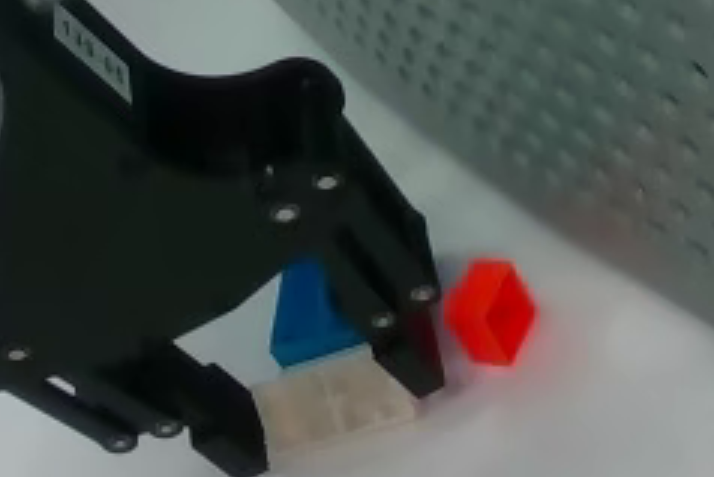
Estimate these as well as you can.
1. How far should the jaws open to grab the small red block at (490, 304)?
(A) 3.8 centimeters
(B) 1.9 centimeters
(B)
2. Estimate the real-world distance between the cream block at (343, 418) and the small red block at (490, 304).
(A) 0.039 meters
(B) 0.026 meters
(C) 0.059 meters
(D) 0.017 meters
(A)
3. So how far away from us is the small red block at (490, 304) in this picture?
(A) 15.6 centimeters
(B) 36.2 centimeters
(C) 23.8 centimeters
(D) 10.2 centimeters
(B)
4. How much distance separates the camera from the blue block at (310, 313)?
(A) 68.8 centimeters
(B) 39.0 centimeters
(B)
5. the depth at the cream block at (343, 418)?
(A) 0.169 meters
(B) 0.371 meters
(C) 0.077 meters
(B)
